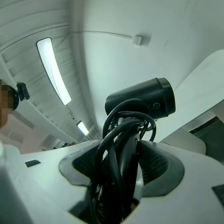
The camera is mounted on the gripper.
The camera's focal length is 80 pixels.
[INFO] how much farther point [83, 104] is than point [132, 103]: 254 cm.
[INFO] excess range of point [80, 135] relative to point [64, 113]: 158 cm.
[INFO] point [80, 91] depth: 212 cm.
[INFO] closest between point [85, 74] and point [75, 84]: Point [85, 74].
